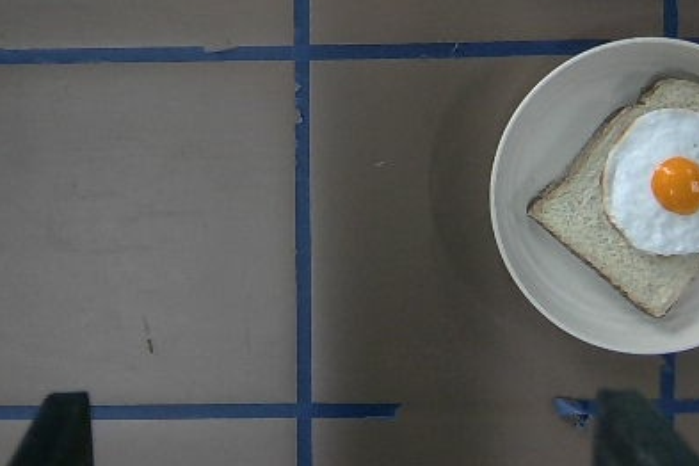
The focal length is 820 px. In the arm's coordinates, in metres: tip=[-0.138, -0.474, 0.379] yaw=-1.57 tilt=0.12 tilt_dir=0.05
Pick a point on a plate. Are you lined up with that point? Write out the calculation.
Plate: pixel (605, 79)
Spot straight below the gripper: (300, 210)
Error right in the image ≈ 0.197 m
Error up in the image ≈ 0.082 m
Image right, in the arm's axes = (cos(yaw), sin(yaw)) = (cos(-1.57), sin(-1.57)) = (0.001, -1.000)
Image up, in the arm's axes = (-sin(yaw), cos(yaw)) = (1.000, 0.001)
Move = error right × image right + error up × image up = 0.197 × (0.001, -1.000) + 0.082 × (1.000, 0.001) = (0.082, -0.197) m
Goal = tip + move = (-0.138, -0.474) + (0.082, -0.197) = (-0.056, -0.671) m
Length of the move = √(0.082² + (-0.197)²) = 0.213 m
Lined up (within 0.02 m)? 0.213 ≥ 0.02, so no
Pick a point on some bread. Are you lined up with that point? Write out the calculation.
Bread: pixel (651, 281)
Spot straight below the gripper: (300, 210)
Error right in the image ≈ 0.220 m
Error up in the image ≈ -0.047 m
Image right, in the arm's axes = (cos(yaw), sin(yaw)) = (cos(-1.57), sin(-1.57)) = (0.001, -1.000)
Image up, in the arm's axes = (-sin(yaw), cos(yaw)) = (1.000, 0.001)
Move = error right × image right + error up × image up = 0.220 × (0.001, -1.000) + (-0.047) × (1.000, 0.001) = (-0.047, -0.220) m
Goal = tip + move = (-0.138, -0.474) + (-0.047, -0.220) = (-0.185, -0.694) m
Length of the move = √((-0.047)² + (-0.220)²) = 0.225 m
Lined up (within 0.02 m)? 0.225 ≥ 0.02, so no
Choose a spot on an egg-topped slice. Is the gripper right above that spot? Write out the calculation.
Egg-topped slice: pixel (676, 176)
Spot straight below the gripper: (300, 210)
Error right in the image ≈ 0.232 m
Error up in the image ≈ 0.020 m
Image right, in the arm's axes = (cos(yaw), sin(yaw)) = (cos(-1.57), sin(-1.57)) = (0.001, -1.000)
Image up, in the arm's axes = (-sin(yaw), cos(yaw)) = (1.000, 0.001)
Move = error right × image right + error up × image up = 0.232 × (0.001, -1.000) + 0.020 × (1.000, 0.001) = (0.020, -0.232) m
Goal = tip + move = (-0.138, -0.474) + (0.020, -0.232) = (-0.118, -0.706) m
Length of the move = √(0.020² + (-0.232)²) = 0.233 m
Lined up (within 0.02 m)? 0.233 ≥ 0.02, so no
